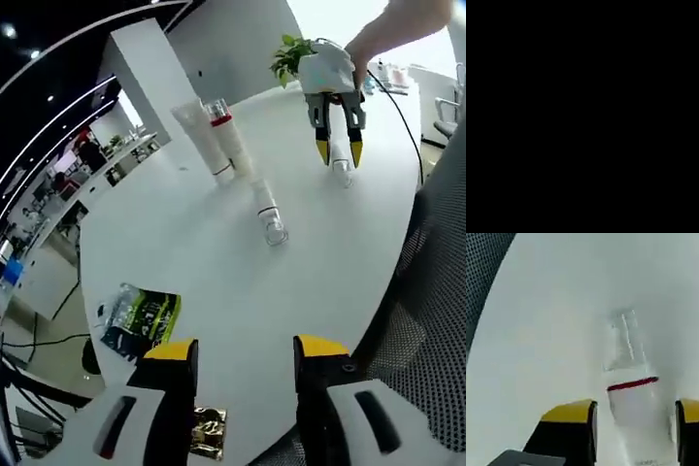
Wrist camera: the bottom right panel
Give me the range from the camera to point (x=599, y=300).
[A] 10 cm
[B] 15 cm
[C] 24 cm
[D] 38 cm
B
What's the as-the-crow-flies distance from point (x=493, y=437) to point (x=648, y=311)?
[A] 16 cm
[B] 10 cm
A
What's the range from the camera to point (x=492, y=286)?
[A] 8 cm
[B] 26 cm
[C] 18 cm
[D] 12 cm
C
What's the depth of point (x=493, y=437) in this frame?
[A] 16 cm
[B] 11 cm
A
Depth reading at point (x=521, y=409)?
[A] 16 cm
[B] 4 cm
[C] 8 cm
A
